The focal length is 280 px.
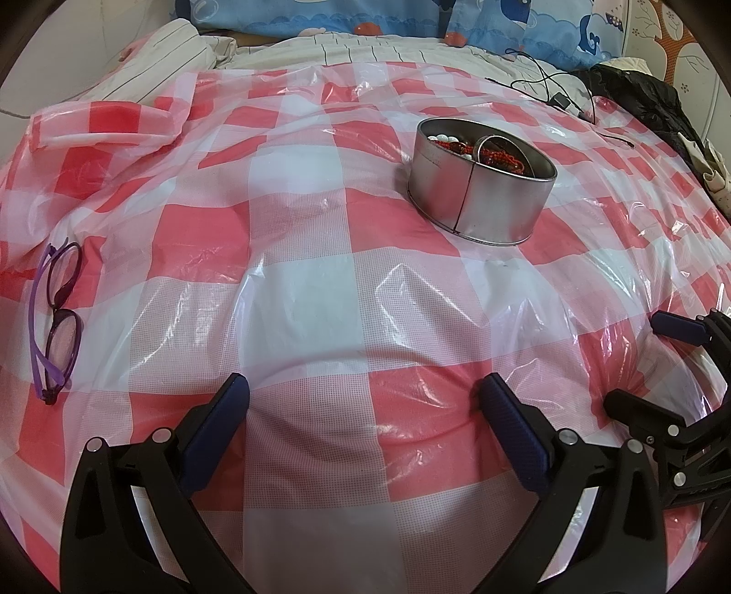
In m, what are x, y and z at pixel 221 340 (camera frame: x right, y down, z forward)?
(-0.059, 0.018, 0.107)

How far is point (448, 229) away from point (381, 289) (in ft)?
0.24

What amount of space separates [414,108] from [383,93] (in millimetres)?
73

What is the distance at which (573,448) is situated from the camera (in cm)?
5.4

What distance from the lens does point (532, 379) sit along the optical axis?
10.8cm

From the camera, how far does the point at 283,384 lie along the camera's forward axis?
9.9 centimetres

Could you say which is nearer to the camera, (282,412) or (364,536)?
(364,536)

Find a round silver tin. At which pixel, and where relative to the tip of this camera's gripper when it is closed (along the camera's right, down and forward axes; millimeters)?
[482, 192], offset (66, -93, 7)

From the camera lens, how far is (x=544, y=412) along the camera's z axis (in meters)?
0.10

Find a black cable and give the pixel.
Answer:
(559, 100)

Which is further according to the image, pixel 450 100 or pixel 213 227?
pixel 450 100

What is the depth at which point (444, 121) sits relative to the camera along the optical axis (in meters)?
0.18

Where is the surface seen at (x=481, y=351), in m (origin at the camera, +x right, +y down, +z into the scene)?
(0.051, 0.023, 0.112)

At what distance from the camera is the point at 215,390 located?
0.10 meters

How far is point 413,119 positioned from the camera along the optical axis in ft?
0.81

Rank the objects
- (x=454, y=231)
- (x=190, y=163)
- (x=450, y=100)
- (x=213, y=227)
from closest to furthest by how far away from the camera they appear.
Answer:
(x=213, y=227), (x=454, y=231), (x=190, y=163), (x=450, y=100)

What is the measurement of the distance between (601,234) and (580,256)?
1.84 inches

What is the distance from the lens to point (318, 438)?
0.294 feet

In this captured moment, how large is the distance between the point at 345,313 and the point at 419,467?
0.07 meters

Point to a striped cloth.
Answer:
[150, 69]
